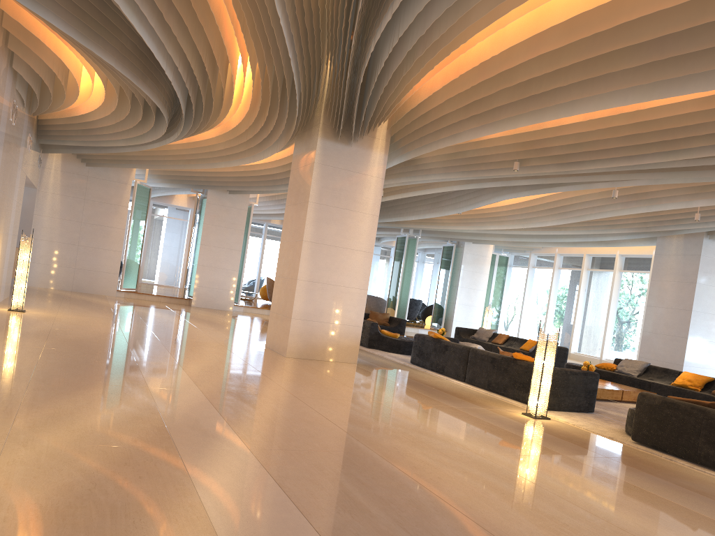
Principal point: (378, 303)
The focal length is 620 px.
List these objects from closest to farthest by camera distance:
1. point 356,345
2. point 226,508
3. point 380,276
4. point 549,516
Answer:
point 226,508
point 549,516
point 356,345
point 380,276

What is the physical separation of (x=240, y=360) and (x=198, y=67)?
13.1 feet

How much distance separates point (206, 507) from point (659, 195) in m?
10.3

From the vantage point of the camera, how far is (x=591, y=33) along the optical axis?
18.4ft

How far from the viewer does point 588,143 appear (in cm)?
880

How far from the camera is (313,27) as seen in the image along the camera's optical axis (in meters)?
6.84

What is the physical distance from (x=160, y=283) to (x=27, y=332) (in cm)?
1752

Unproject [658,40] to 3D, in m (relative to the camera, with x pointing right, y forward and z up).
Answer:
(2.51, 5.56, 2.37)

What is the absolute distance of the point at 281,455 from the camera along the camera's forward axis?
14.3 ft

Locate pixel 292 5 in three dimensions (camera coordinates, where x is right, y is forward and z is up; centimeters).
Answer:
(-80, 568, 274)

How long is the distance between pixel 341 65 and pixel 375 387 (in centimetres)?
406

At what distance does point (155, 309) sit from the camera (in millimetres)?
15386

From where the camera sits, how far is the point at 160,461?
3843mm

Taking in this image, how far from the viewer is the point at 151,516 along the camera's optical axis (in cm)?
300

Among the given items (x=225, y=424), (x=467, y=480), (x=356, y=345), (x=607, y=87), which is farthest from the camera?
(x=356, y=345)

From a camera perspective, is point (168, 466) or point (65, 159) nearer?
point (168, 466)

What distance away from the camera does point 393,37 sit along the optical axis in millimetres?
6012

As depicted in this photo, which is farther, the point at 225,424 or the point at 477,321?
the point at 477,321

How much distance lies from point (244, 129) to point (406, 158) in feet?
10.8

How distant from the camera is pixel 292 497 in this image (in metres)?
3.55

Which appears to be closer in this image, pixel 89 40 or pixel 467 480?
pixel 467 480

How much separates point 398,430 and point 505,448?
38.9 inches

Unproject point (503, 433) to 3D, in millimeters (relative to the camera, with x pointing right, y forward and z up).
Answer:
(1276, 6327, -1329)
